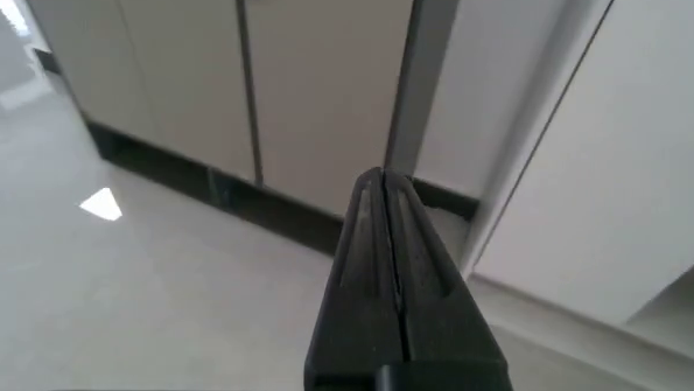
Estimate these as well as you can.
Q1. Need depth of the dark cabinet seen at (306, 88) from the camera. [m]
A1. 0.553 meters

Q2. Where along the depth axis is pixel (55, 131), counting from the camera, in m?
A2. 1.039 meters

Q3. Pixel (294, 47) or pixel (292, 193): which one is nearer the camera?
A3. pixel (294, 47)

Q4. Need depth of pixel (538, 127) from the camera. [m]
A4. 0.459 meters

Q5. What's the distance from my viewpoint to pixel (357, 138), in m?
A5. 0.576 meters

